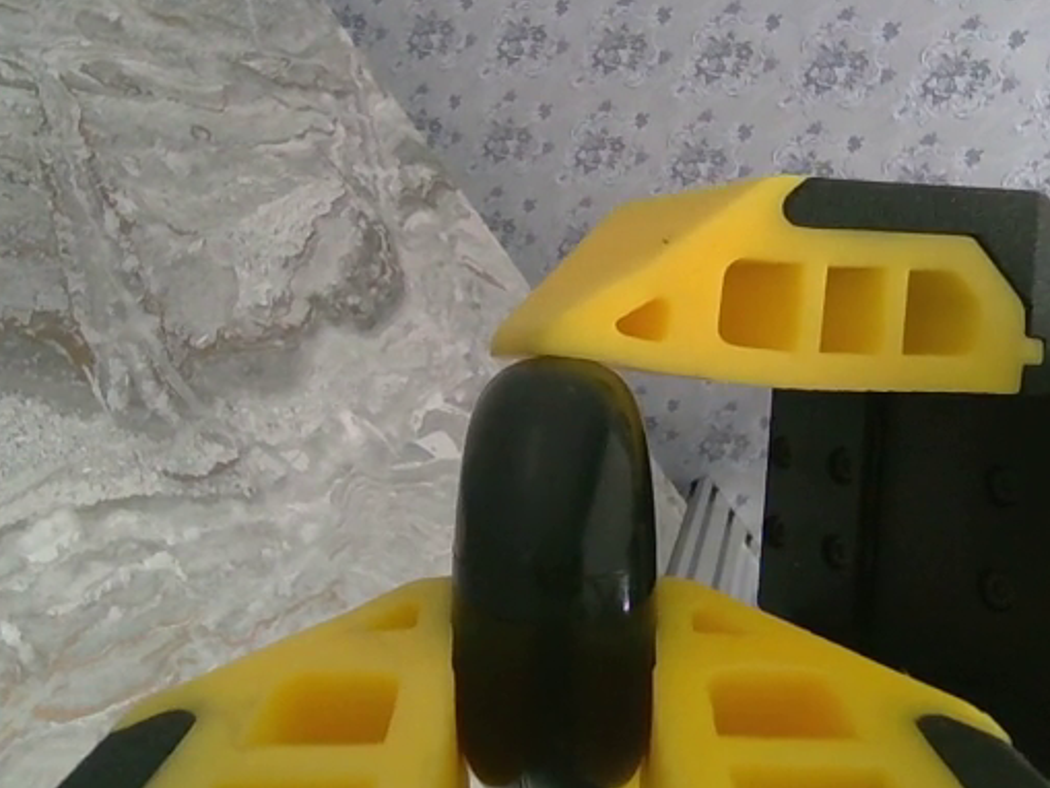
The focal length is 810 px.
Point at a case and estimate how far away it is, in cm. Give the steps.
Location: (551, 491)
Endpoints: (452, 584), (654, 584)
Apparent size = 654 − 452 = 202 px
Physical size ≈ 1.9 cm
Depth = focal length × physical size ÷ apparent size = 810 × 1.9 ÷ 202 = 7.6 cm
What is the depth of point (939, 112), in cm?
61.7
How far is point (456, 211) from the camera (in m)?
0.666
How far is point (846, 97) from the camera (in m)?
0.635
